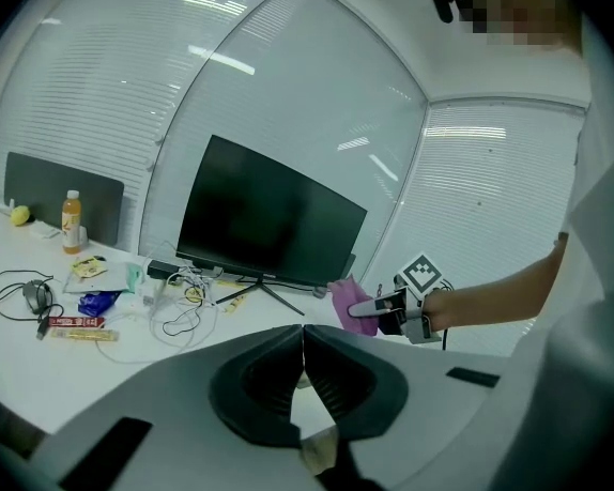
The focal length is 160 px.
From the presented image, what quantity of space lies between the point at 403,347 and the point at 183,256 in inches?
21.17

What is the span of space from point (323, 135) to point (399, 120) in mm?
658

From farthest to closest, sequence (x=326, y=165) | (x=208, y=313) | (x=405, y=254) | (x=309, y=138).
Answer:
(x=405, y=254) → (x=326, y=165) → (x=309, y=138) → (x=208, y=313)

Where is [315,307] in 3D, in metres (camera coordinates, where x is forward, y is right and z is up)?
(0.683, 0.036, -0.274)

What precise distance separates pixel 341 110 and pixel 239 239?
2.501ft

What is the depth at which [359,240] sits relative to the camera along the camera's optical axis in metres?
0.99

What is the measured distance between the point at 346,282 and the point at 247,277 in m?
0.48

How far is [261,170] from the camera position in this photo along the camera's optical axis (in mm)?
441

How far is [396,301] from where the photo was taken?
270 mm

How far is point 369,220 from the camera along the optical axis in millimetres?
976

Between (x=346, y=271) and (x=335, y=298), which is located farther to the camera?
(x=346, y=271)

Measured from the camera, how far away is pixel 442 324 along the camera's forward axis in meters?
0.22

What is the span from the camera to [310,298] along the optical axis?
74.7 cm

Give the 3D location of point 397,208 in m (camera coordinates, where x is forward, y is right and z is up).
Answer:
(1.040, 0.636, 0.264)

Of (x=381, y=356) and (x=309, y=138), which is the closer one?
(x=381, y=356)

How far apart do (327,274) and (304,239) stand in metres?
0.20

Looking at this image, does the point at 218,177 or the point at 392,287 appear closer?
the point at 218,177

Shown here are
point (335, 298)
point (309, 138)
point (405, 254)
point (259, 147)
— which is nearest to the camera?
point (335, 298)

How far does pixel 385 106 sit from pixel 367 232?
0.81 meters

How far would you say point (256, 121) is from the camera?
0.51 metres

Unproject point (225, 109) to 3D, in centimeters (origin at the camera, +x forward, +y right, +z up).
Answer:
(44.6, -29.5, 49.7)

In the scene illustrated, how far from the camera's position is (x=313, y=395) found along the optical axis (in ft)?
0.94

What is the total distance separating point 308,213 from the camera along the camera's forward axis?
0.55 meters
